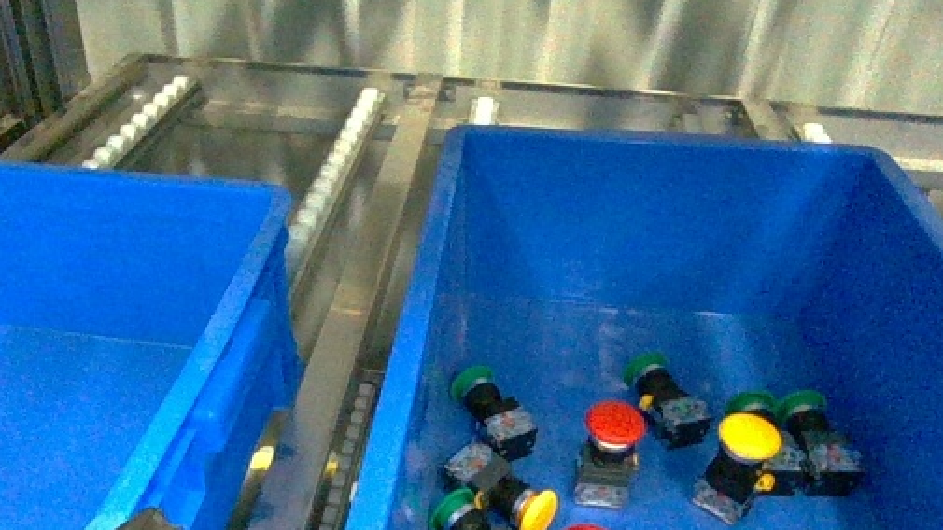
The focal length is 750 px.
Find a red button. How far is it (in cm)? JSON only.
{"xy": [617, 424], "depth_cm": 53.6}
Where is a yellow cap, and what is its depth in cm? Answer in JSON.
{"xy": [749, 437], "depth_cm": 52.1}
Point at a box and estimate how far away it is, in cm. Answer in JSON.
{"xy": [783, 265], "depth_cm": 68.4}
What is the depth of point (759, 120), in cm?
96.4
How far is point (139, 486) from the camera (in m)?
0.337
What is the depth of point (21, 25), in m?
0.929
